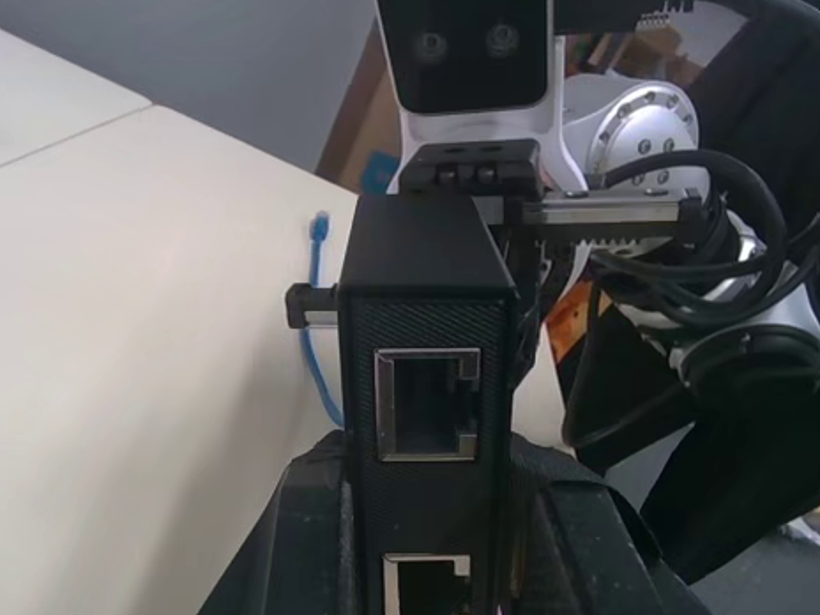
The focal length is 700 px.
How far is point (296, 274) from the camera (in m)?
0.453
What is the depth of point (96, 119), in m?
0.519
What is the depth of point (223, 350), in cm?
35.4
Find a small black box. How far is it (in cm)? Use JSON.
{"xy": [426, 288], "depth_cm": 8.0}
